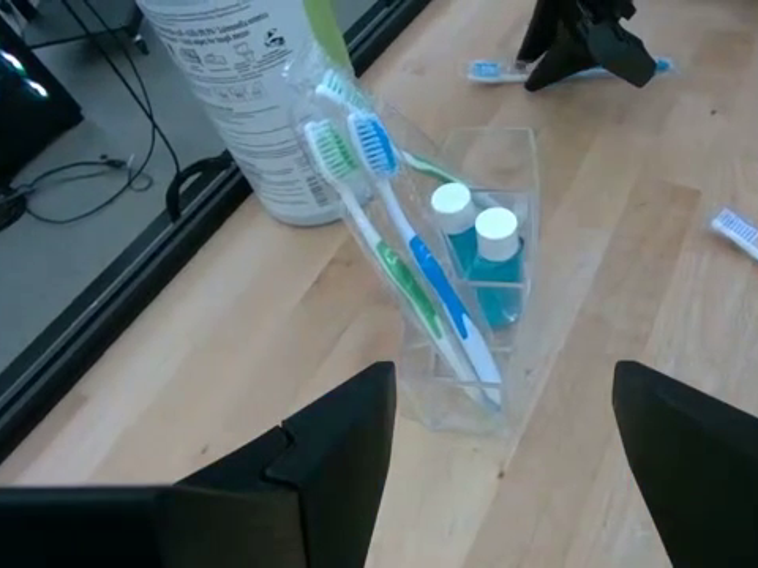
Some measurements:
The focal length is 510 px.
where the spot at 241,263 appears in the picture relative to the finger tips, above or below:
above
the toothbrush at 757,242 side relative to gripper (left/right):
right
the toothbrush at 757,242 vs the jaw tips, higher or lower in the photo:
higher
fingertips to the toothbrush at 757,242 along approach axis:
24 cm
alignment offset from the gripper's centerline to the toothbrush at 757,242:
20 cm to the right and 3 cm down
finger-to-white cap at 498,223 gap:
17 cm
